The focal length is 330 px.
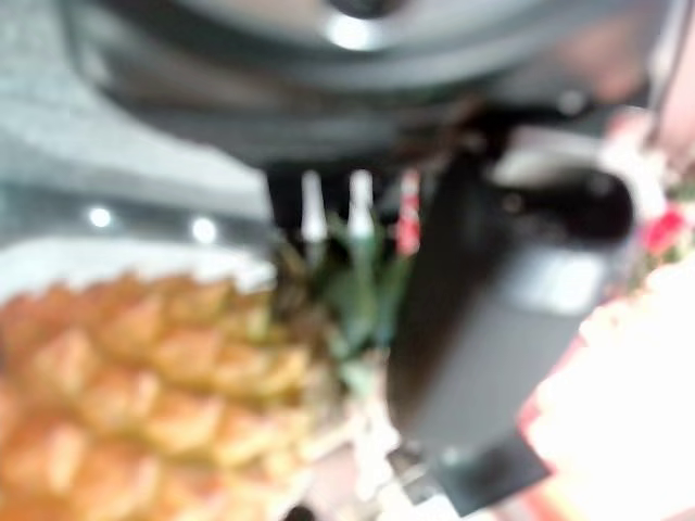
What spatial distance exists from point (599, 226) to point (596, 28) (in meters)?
0.052

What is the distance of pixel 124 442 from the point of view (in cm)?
11.1

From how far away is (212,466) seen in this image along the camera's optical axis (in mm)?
129

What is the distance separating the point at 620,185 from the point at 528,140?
3.0 centimetres

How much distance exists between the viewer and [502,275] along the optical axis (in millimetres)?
96

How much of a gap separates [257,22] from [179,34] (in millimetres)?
24

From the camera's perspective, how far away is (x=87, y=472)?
10.0 centimetres

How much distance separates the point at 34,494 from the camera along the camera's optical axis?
89 mm

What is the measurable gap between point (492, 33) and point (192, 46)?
0.108m

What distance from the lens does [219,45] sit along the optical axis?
96mm

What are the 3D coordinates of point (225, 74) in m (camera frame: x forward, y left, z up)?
(0.105, 0.044, 0.063)

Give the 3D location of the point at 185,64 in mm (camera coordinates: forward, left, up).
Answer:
(102, 55, 64)

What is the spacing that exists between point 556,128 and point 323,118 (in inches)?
3.05

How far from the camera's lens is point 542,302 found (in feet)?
0.319

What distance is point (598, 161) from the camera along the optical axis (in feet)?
0.336

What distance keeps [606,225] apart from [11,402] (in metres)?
0.188

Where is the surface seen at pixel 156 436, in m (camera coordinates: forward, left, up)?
(0.118, 0.074, -0.059)

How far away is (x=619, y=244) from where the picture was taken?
0.303 feet
